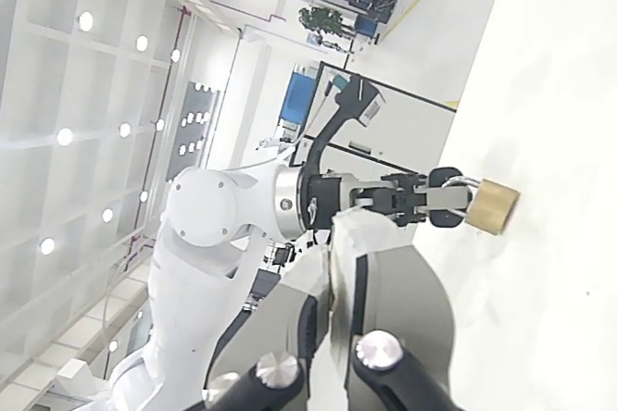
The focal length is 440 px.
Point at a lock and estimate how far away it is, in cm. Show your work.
Position in the image: (496, 206)
Opposite edges: (481, 229), (502, 185)
Apparent span = √((502 − 481)² + (229 − 185)²) = 49 px
Physical span ≈ 4.4 cm
Distance = focal length × physical span ÷ apparent span = 440 × 4.4 ÷ 49 = 39.5 cm
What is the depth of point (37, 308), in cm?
531.3
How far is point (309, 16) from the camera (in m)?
6.385
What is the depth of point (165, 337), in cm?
51.0
